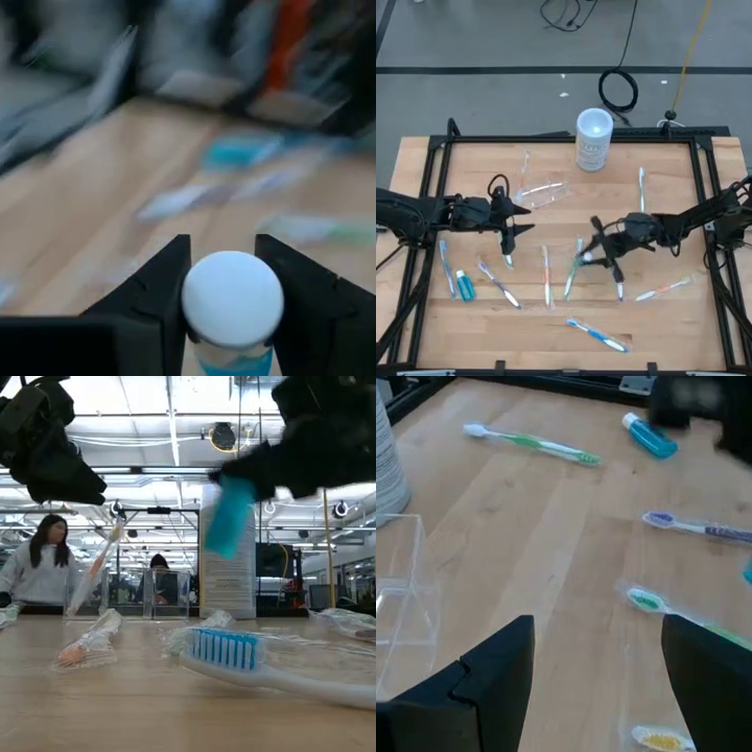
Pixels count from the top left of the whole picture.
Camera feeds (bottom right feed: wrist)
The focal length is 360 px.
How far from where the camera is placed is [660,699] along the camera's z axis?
24.8 centimetres

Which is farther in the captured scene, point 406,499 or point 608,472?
point 608,472

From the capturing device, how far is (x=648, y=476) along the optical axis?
438 millimetres

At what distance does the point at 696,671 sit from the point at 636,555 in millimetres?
264

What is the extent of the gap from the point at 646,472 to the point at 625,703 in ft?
0.966

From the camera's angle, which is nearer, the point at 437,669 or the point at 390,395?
the point at 437,669

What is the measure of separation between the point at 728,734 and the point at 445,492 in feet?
1.244

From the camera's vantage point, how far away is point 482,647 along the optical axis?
0.268 ft

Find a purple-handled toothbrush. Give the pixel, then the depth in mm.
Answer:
(700,529), 369 mm

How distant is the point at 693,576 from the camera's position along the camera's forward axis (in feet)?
1.078

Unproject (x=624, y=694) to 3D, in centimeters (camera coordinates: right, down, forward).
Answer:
(4.2, 9.1, 24.9)

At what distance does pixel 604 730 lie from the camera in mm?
232

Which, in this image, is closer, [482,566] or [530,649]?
[530,649]

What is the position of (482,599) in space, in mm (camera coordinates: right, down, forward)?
(-68, 30, 298)

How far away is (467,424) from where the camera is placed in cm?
50.3

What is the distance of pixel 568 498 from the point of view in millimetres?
400

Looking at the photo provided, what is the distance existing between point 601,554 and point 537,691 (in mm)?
146

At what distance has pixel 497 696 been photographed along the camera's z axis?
6.9 centimetres
